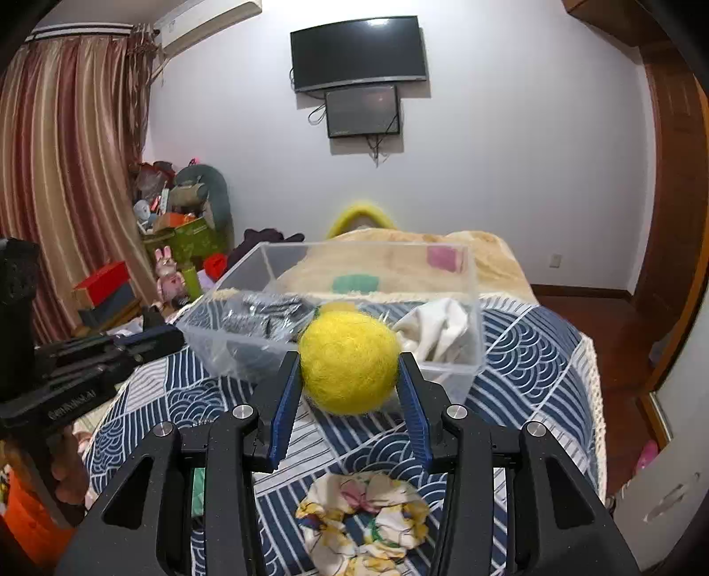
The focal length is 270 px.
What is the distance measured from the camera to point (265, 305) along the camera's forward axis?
0.777 ft

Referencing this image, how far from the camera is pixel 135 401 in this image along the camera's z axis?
240 mm

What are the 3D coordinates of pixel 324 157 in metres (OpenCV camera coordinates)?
(-0.132, -0.794, 1.455)

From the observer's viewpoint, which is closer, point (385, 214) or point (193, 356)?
point (193, 356)

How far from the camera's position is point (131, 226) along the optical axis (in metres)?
1.35

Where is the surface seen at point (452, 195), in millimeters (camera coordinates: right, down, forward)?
(598, -564, 1407)

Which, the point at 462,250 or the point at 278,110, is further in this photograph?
the point at 278,110

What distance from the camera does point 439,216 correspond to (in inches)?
58.57

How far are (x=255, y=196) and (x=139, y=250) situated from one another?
34.52 inches

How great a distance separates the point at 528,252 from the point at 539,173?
50.6 cm

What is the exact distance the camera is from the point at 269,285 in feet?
1.17

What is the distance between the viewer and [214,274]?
1.11 m

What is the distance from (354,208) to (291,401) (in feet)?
5.15

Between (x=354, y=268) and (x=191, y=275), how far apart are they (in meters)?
0.94

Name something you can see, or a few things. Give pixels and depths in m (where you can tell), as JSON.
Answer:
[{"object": "blue-and-white patterned cover", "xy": [531, 355], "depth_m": 0.205}, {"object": "yellow felt ball", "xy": [348, 361], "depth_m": 0.110}, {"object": "clear plastic bin", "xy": [452, 368]}, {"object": "floral scrunchie", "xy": [368, 518], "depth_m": 0.139}]

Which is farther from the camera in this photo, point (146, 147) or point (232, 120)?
point (146, 147)

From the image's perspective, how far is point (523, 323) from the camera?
0.23 metres

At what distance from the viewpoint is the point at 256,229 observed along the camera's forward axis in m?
1.78
